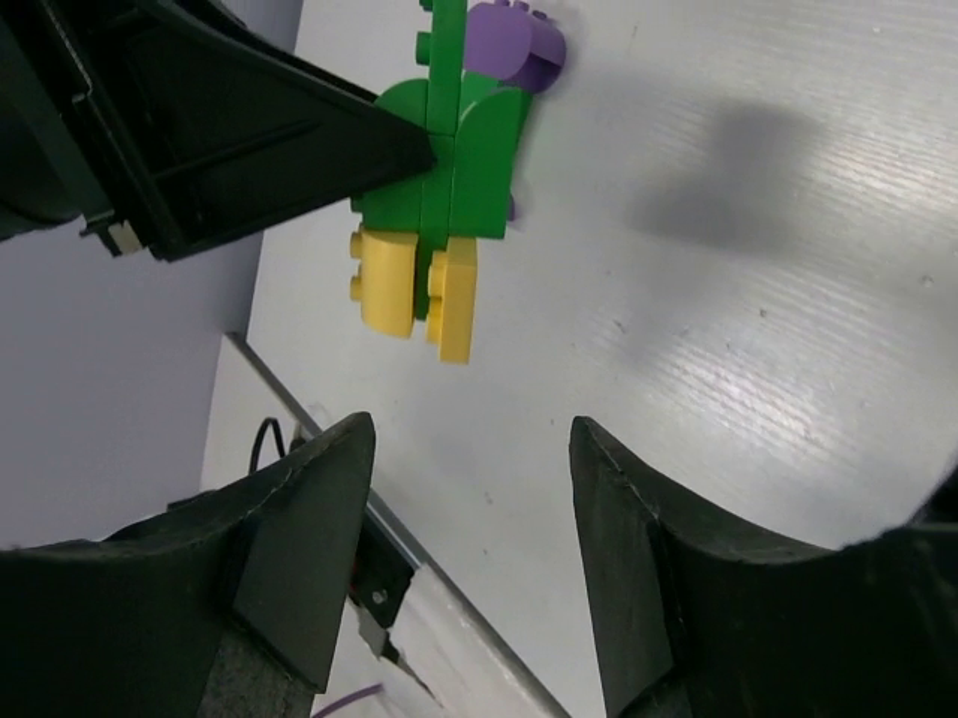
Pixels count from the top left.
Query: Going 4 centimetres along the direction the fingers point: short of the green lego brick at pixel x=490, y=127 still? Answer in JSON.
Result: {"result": true}
